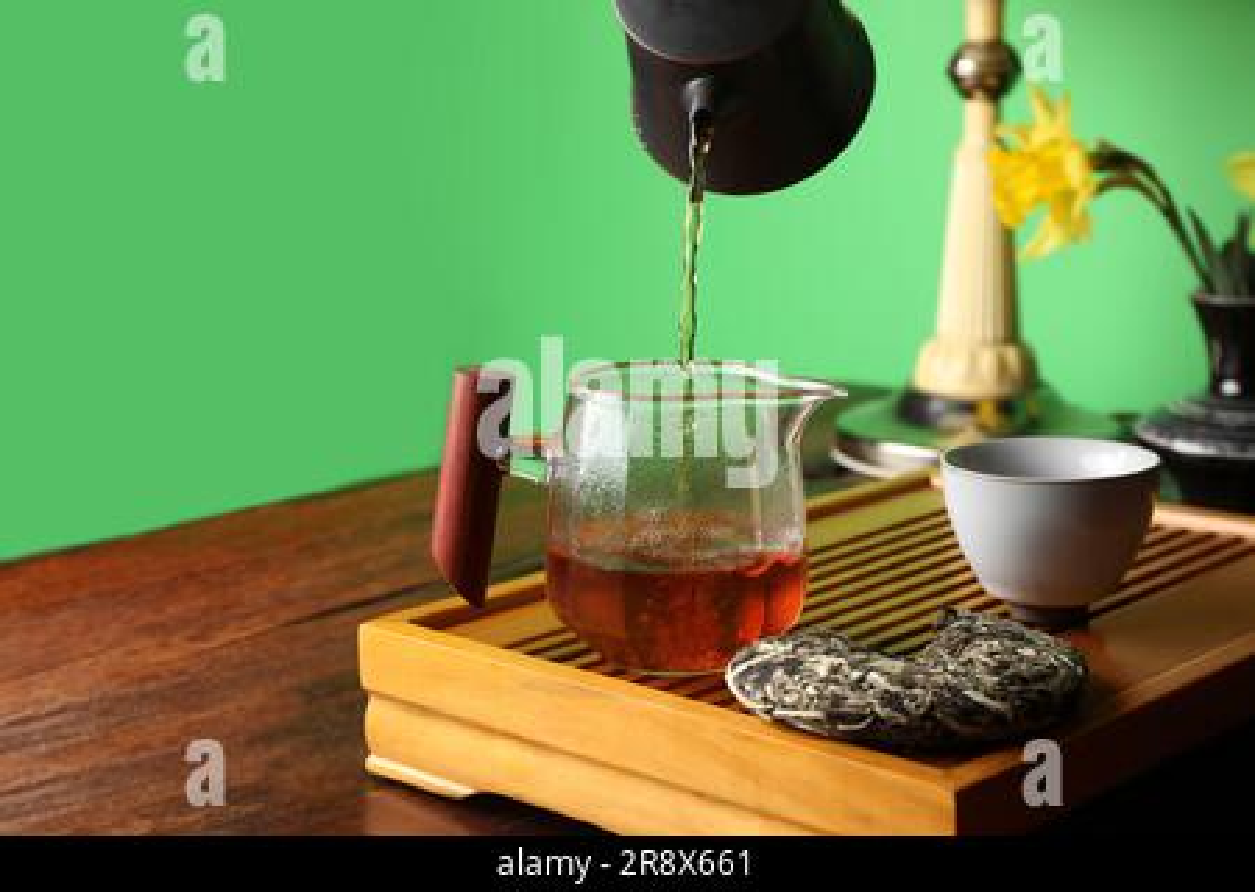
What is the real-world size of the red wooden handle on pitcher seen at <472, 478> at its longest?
74 mm.
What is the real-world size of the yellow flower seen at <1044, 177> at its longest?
74 mm.
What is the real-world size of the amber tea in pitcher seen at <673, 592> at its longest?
81 mm.
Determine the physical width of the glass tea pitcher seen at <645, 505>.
116 mm.
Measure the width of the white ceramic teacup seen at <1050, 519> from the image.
67 mm.
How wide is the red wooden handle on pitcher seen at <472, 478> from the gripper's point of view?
19 mm.
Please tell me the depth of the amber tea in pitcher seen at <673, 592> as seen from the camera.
955 mm.
